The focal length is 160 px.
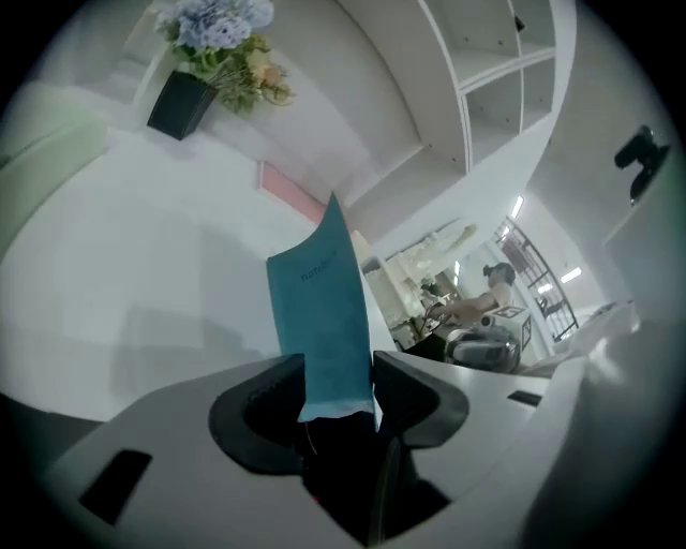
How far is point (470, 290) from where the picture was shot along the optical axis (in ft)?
11.221

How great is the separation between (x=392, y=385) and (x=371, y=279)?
1.086 meters

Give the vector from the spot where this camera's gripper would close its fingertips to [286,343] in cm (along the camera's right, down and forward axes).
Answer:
(-6.7, 2.1, 5.2)

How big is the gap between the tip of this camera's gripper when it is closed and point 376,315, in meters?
0.382

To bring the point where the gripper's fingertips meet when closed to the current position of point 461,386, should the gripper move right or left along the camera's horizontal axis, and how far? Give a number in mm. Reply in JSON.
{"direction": "right", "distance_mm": 44}

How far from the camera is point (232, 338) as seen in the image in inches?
5.33

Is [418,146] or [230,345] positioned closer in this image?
[230,345]

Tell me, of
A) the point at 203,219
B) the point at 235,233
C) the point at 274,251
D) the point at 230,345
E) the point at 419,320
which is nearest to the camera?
the point at 230,345

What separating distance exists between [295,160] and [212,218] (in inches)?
16.24

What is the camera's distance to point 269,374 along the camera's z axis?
7.5 cm

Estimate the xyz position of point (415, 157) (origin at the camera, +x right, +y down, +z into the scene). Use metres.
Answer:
(0.312, -0.497, 0.559)

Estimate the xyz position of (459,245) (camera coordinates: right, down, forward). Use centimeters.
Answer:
(117.7, -29.9, 139.4)

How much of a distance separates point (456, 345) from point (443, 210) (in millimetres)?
1088

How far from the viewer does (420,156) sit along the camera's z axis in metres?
0.544

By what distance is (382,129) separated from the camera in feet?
1.501

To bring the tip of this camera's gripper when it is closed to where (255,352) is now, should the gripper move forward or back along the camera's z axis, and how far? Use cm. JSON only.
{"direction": "forward", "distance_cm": 3.6}

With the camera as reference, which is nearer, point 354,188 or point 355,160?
point 355,160

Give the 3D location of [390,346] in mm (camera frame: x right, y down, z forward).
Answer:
(141, 205, 428)

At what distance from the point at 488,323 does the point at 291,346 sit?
13.12 inches

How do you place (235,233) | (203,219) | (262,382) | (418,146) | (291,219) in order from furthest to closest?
(418,146) > (291,219) > (235,233) > (203,219) > (262,382)

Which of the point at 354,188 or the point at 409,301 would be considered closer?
the point at 354,188

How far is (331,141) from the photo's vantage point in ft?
1.486

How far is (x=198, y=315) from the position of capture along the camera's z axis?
0.394 feet

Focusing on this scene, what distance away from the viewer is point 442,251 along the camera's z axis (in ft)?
4.984

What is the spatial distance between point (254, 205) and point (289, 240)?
10.1cm

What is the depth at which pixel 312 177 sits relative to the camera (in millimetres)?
538

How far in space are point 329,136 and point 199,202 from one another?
0.468 metres
